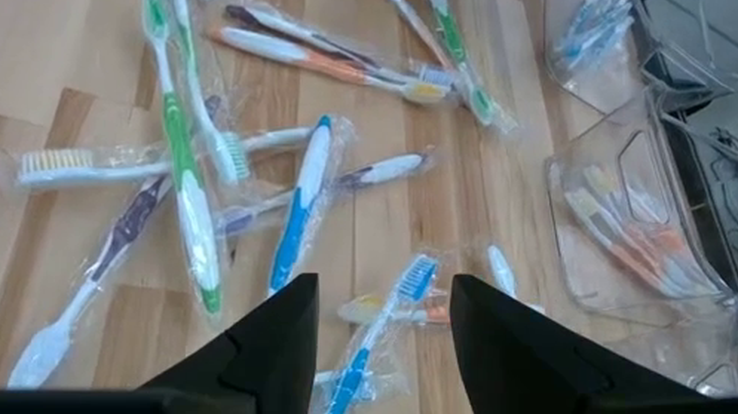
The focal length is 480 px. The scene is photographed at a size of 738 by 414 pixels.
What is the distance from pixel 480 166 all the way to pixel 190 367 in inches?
14.17

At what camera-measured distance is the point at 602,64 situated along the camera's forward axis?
0.59 metres

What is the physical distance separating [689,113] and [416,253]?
1.705 ft

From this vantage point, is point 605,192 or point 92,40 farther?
point 605,192

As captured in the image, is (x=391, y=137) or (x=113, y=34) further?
(x=391, y=137)

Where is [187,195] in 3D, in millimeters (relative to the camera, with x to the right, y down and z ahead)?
(-89, -6, 231)

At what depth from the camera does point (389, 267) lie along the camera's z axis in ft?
1.02

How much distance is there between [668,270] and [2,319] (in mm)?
513

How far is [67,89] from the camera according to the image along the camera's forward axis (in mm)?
242

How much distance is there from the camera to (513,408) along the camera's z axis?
77 mm

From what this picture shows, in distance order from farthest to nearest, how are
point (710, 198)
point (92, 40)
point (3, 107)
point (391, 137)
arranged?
point (710, 198) > point (391, 137) > point (92, 40) > point (3, 107)

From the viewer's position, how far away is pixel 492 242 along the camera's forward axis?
1.220ft

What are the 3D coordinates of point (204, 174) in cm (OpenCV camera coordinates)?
(-8.5, -1.7, 24.4)

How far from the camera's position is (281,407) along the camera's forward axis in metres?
0.07

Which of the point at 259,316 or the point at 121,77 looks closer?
the point at 259,316

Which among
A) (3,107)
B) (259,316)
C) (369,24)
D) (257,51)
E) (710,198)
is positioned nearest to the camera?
(259,316)

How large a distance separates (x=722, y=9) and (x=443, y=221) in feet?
14.91

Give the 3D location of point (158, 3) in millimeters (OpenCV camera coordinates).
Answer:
(-115, -111, 257)

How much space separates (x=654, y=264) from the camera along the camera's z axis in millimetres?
458

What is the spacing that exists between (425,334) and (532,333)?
9.36 inches

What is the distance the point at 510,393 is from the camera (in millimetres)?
78

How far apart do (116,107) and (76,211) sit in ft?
0.21

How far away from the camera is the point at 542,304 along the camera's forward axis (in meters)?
0.38
